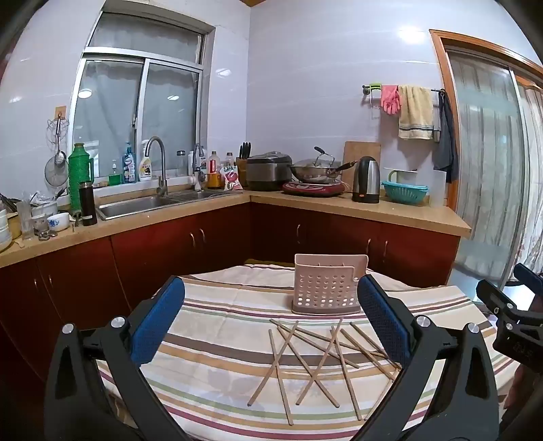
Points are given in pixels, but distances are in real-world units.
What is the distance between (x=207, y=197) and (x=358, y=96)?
47.45 inches

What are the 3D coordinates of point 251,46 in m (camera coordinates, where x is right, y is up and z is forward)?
(-0.203, 1.758, 1.592)

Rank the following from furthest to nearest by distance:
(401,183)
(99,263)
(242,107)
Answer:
(242,107)
(401,183)
(99,263)

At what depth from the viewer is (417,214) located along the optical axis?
29.69 inches

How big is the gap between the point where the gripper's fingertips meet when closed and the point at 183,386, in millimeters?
338

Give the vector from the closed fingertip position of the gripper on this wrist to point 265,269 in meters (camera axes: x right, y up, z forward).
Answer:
(-0.024, -0.149, 0.613)

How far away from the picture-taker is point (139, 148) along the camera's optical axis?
118.4cm

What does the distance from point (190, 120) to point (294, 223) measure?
127.8 centimetres

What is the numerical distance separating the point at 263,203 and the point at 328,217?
1.244 ft

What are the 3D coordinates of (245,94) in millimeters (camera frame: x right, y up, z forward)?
(-253, 1197, 1743)

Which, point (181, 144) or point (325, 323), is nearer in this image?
point (325, 323)

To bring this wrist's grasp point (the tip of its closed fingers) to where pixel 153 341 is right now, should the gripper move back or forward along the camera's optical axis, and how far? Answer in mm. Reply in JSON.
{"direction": "back", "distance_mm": 62}

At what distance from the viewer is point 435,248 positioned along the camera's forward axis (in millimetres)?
656

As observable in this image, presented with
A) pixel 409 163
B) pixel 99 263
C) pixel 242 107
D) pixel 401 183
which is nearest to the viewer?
pixel 99 263

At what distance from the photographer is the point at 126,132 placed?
111.4 centimetres

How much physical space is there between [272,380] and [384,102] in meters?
1.395

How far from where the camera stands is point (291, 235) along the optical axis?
107.8cm

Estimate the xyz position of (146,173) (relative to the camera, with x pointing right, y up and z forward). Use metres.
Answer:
(-0.847, 0.304, 1.204)

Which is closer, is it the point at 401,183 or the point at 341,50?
the point at 401,183

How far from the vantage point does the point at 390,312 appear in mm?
71

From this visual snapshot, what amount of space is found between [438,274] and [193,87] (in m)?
2.147

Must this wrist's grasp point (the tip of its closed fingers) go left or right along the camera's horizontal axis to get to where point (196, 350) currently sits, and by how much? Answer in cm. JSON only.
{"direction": "left", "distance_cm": 15.8}

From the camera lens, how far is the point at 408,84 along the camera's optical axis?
94.8cm

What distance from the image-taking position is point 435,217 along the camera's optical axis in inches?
27.33

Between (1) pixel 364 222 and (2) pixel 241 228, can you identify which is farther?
(2) pixel 241 228

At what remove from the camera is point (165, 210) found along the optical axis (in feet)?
2.558

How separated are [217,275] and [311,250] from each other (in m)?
0.504
